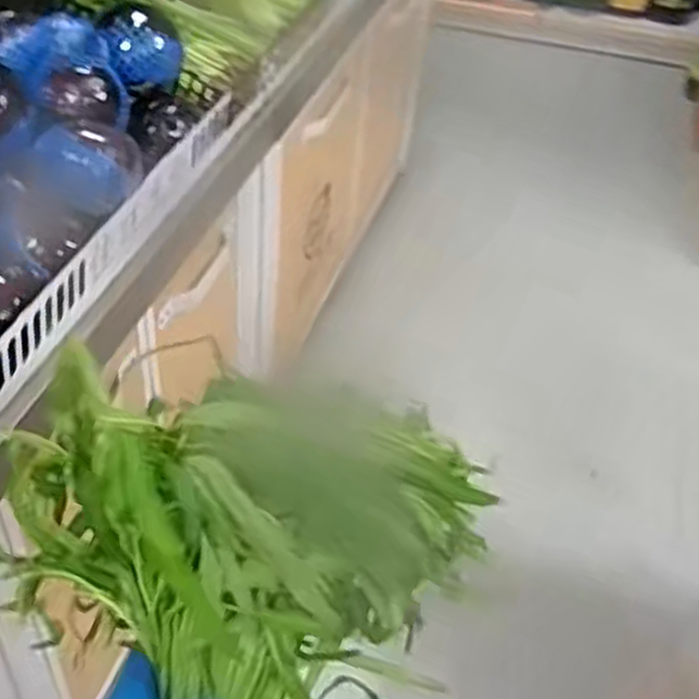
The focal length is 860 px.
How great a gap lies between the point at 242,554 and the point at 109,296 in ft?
1.941

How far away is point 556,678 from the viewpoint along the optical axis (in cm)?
172.8

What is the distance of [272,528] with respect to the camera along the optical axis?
44.8 centimetres

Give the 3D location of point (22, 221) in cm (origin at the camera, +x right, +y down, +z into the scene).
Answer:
(-35.9, -14.1, 89.2)

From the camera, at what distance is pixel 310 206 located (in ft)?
5.952

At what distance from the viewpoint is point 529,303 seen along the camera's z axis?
9.005ft

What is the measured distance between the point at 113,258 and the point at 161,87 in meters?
0.288

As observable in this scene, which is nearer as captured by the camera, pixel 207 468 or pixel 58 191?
pixel 207 468

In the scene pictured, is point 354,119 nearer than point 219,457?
No

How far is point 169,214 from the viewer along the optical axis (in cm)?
107.9

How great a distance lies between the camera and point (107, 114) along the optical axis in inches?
38.44

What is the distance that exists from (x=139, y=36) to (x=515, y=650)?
1.382 m

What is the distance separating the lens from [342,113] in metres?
1.810

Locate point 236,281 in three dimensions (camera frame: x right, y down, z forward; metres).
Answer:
(-0.196, -0.116, 1.411)

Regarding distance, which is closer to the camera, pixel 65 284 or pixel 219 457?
pixel 219 457

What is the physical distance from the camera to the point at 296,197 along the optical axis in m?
1.701

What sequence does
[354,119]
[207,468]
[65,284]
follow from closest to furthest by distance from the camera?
[207,468]
[65,284]
[354,119]

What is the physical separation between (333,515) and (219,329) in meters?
0.952

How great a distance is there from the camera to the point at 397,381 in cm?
282.0

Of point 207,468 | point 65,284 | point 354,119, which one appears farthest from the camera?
point 354,119

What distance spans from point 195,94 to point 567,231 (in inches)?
73.27

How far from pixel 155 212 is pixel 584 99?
182.6cm

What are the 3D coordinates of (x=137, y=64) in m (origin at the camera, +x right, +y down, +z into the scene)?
(-0.272, -0.363, 1.045)
